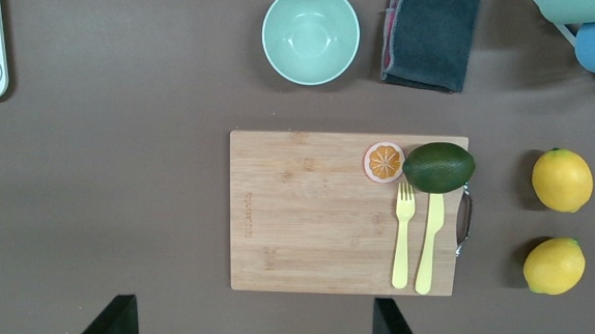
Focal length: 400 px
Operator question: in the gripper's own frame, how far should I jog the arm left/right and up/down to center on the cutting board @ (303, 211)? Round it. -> right by 4 centimeters, down by 6 centimeters
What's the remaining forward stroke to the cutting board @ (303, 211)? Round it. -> approximately 41 centimeters
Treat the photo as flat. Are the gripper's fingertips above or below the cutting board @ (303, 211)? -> below
